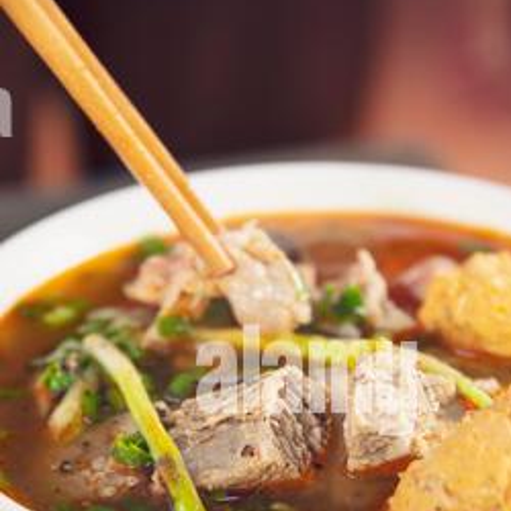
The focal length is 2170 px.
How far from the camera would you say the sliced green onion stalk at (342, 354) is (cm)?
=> 65.8
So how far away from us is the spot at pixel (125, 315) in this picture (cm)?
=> 70.6
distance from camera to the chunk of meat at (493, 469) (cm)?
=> 57.9
